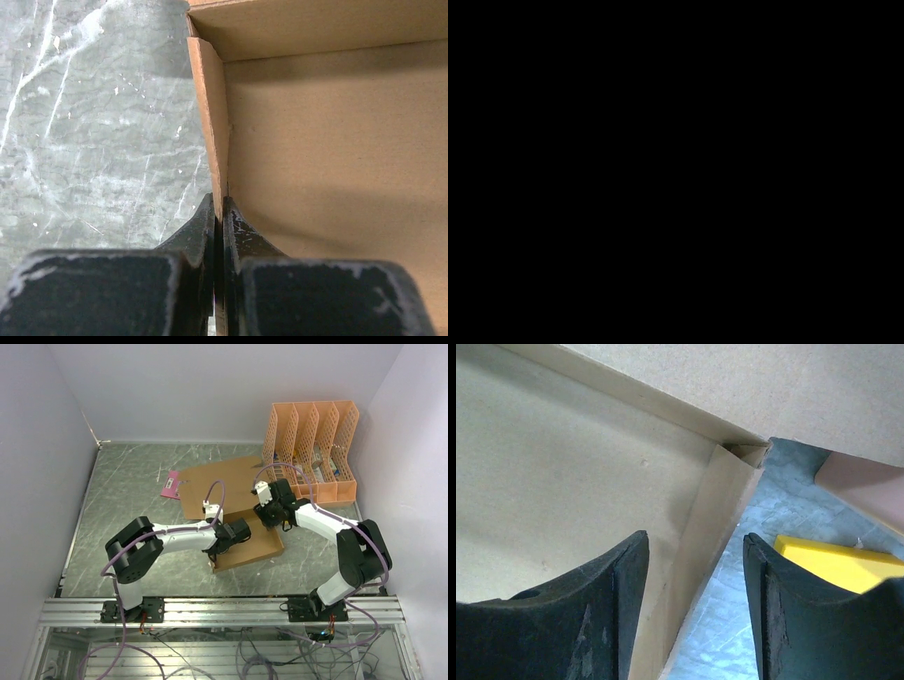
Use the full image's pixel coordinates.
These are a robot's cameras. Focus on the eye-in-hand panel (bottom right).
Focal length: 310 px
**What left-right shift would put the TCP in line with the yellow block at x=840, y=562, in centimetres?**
right: 8.3 cm

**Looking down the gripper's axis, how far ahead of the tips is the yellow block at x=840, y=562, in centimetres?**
0.8 cm

